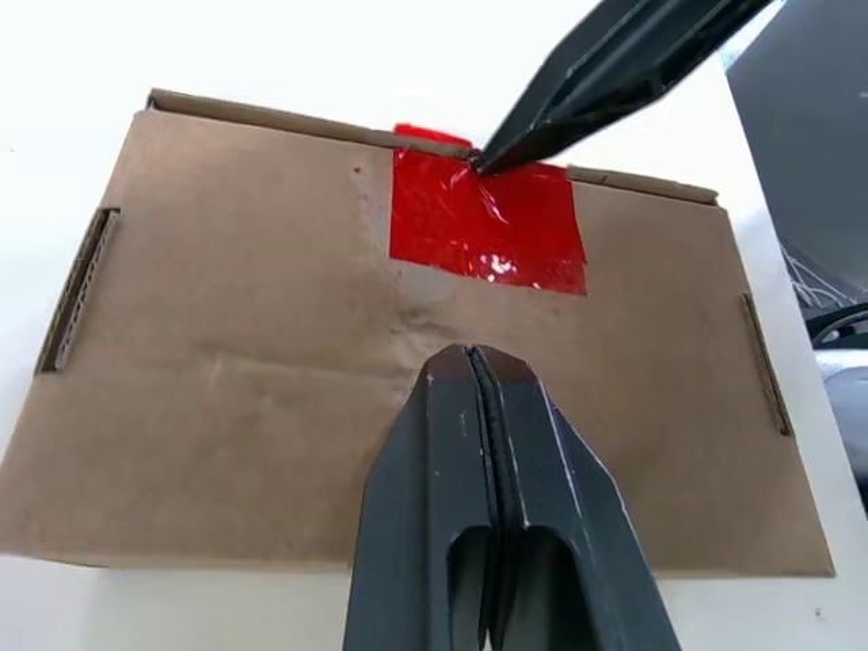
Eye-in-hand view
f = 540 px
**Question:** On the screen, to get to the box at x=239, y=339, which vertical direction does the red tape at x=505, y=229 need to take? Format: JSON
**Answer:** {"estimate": "down"}

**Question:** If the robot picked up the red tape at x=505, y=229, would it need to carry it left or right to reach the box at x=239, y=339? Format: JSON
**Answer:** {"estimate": "left"}

